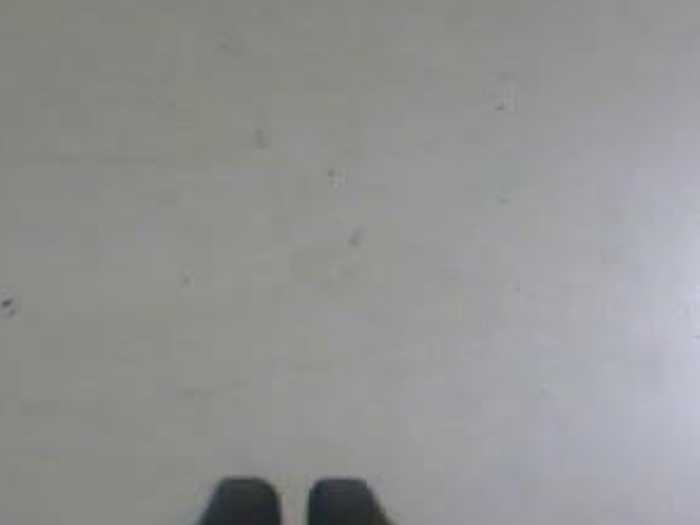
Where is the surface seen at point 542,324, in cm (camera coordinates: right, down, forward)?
(4.3, 1.4, 26.2)

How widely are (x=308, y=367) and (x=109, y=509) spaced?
0.05m

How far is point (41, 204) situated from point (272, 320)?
0.154 feet

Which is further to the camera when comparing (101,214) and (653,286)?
(653,286)

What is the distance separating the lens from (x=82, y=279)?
196 mm

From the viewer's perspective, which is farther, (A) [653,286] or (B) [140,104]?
(A) [653,286]

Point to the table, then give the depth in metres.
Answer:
(44, 145), 0.201 metres

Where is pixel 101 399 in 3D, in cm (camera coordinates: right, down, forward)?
(-4.1, 2.2, 19.1)

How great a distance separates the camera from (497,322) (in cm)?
25.3

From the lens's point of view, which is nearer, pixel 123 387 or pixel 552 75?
pixel 123 387

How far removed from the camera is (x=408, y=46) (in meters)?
0.27

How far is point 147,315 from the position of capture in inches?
7.95

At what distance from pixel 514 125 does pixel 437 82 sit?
0.02m

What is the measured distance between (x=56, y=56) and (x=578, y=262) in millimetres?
130

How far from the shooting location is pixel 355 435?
0.22 meters

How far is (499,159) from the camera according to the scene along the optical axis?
0.893ft

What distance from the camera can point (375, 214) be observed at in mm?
243

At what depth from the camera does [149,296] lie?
203 mm
